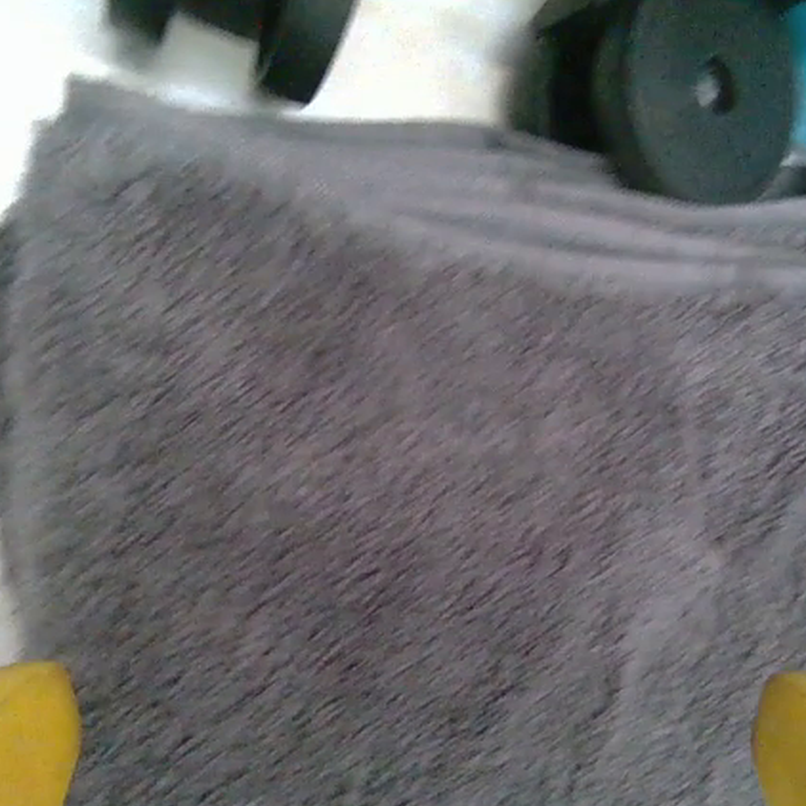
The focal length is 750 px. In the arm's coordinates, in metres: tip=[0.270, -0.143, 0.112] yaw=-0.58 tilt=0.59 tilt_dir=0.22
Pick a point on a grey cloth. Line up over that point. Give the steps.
Grey cloth: pixel (436, 468)
Going straight down, the gripper lands at: (300, 604)
Offset right in the image: about 0.028 m
Offset up in the image: about 0.024 m
Image right, in the arm's axes = (cos(yaw), sin(yaw)) = (cos(-0.58), sin(-0.58)) = (0.836, -0.548)
Image up, in the arm's axes = (-sin(yaw), cos(yaw)) = (0.548, 0.836)
Move = offset right * image right + offset up * image up = 0.028 * (0.836, -0.548) + 0.024 * (0.548, 0.836) = (0.037, 0.005) m
Target = tip + move = (0.270, -0.143) + (0.037, 0.005) = (0.307, -0.138) m
Distance to move = sqrt(0.037^2 + 0.005^2) = 0.037 m
Lined up before the move (within 0.02 m)? 0.037 >= 0.02, so no
